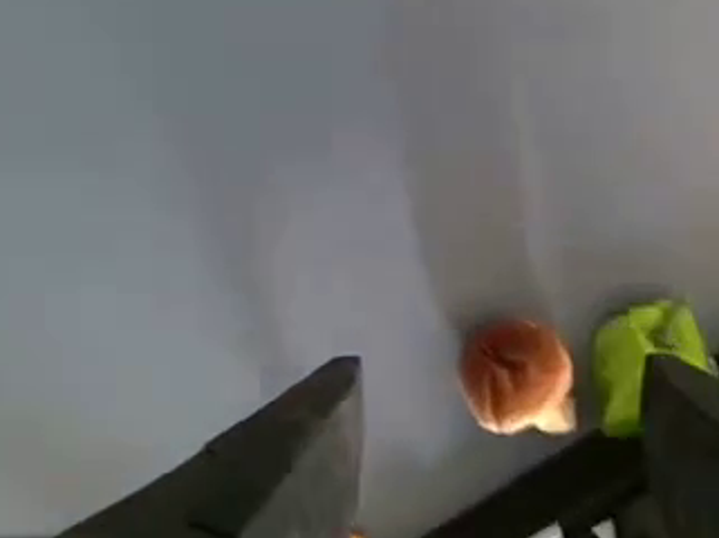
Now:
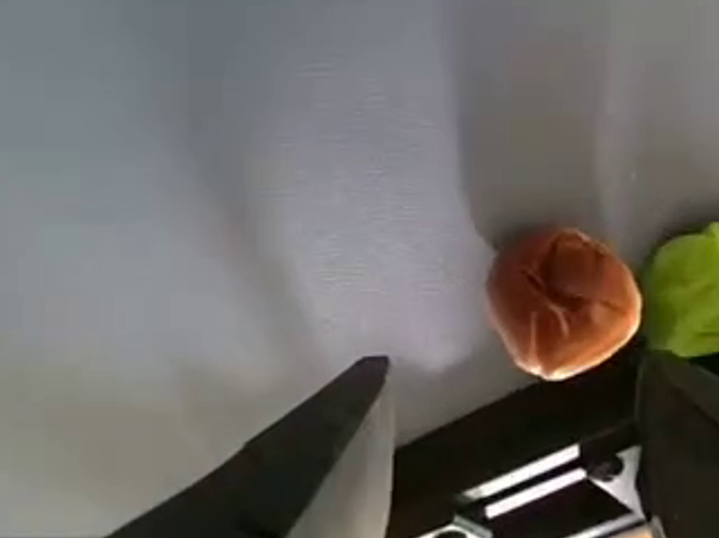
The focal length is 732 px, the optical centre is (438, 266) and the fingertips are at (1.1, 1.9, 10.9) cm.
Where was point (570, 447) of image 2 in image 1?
[551, 526]
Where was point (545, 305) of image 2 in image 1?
[493, 369]
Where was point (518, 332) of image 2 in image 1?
[478, 397]
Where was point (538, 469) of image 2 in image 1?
out of view
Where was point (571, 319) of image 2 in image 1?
[513, 378]
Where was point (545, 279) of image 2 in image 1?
[493, 349]
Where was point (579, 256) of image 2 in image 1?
[521, 333]
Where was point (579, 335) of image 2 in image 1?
[521, 389]
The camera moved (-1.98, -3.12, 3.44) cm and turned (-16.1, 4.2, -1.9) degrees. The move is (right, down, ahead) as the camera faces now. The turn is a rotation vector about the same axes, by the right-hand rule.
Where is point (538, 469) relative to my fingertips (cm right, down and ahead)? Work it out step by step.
In image 1: out of view, so can't triangulate
Depth ≈ 17.2 cm
Right of the camera = (x - centre x) × depth / focal length = (538 - 438) × 17.2 / 732 = 2.3 cm
Down from the camera = (y - centre y) × depth / focal length = (469 - 266) × 17.2 / 732 = 4.8 cm
Offset = (right, down, depth) - fingertips = (2.3, 4.8, 17.2) - (1.1, 1.9, 10.9) = (1.2, 2.9, 6.3) cm
Between the fingers? no
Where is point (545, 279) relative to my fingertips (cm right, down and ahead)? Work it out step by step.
In image 1: (493, 349)
Lens distortion: small
Corrected for the turn = (493, 349) rotated by (16.1, -4.2, 1.9) degrees = (440, 143)
Parallax in y = 143 - 279 = -136 px
Pixels from centre = 143 - 266 = -123 px
Depth = (focal length × move down - pixels from centre × move ahead) / parallax = (732 × (-3.12) - (-123) × 3.44) / (-136) = (-2283.84 - (-423.12)) / (-136) = -1860.72 / (-136) = 13.7 cm
Right of the camera = (x - centre x) × depth / focal length = (545 - 438) × 13.7 / 732 = 2.0 cm
Down from the camera = (y - centre y) × depth / focal length = (279 - 266) × 13.7 / 732 = 0.2 cm
Offset = (right, down, depth) - fingertips = (2.0, 0.2, 13.7) - (1.1, 1.9, 10.9) = (0.9, -1.7, 2.8) cm
Between the fingers? no
